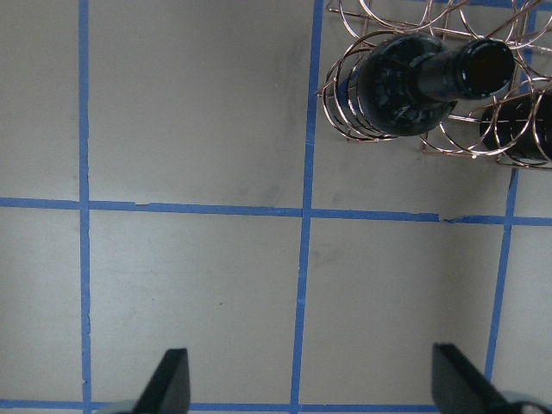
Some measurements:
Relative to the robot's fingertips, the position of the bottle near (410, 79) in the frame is higher.
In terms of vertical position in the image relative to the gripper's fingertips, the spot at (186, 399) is further down.
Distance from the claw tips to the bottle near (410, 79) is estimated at 18.0 cm.
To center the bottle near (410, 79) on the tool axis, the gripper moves 7.1 cm right and 13.0 cm up.
